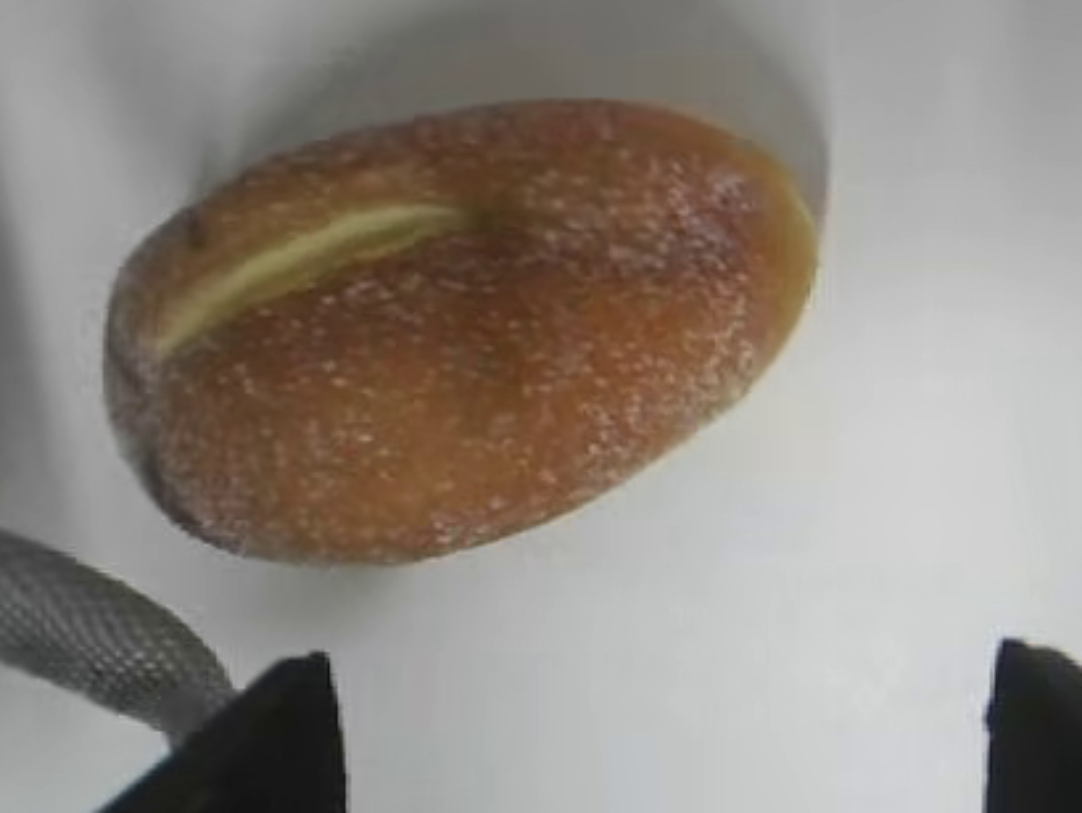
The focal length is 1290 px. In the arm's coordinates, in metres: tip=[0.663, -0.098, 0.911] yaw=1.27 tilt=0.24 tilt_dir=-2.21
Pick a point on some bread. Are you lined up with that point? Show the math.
Bread: pixel (423, 333)
Spot straight below the gripper: (797, 401)
Offset right in the image ≈ -0.044 m
Offset up in the image ≈ 0.024 m
Image right, in the arm's axes = (cos(yaw), sin(yaw)) = (cos(1.27), sin(1.27)) = (0.296, 0.955)
Image up, in the arm's axes = (-sin(yaw), cos(yaw)) = (-0.955, 0.296)
Move = offset right × image right + offset up × image up = -0.044 × (0.296, 0.955) + 0.024 × (-0.955, 0.296) = (-0.036, -0.035) m
Goal = tip + move = (0.663, -0.098) + (-0.036, -0.035) = (0.627, -0.133) m
Distance to move = √((-0.036)² + (-0.035)²) = 0.050 m
Lined up (within 0.02 m)? 0.050 ≥ 0.02, so no
